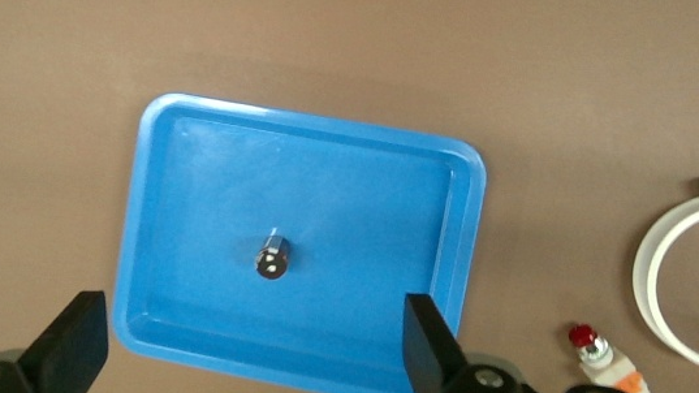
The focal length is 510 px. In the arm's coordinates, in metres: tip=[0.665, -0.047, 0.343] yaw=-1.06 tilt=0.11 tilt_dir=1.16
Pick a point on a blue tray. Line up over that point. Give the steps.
Blue tray: at (374, 203)
Where the gripper would land: (300, 193)
Error right in the image ≈ 0.072 m
Error up in the image ≈ -0.012 m
Image right, in the arm's axes = (cos(yaw), sin(yaw)) = (cos(-1.06), sin(-1.06)) = (0.489, -0.872)
Image up, in the arm's axes = (-sin(yaw), cos(yaw)) = (0.872, 0.489)
Move = error right × image right + error up × image up = 0.072 × (0.489, -0.872) + (-0.012) × (0.872, 0.489) = (0.025, -0.069) m
Target = tip + move = (0.665, -0.047) + (0.025, -0.069) = (0.690, -0.116) m
Length of the move = √(0.025² + (-0.069)²) = 0.073 m
Already lined up (within 0.02 m)? 0.073 ≥ 0.02, so no
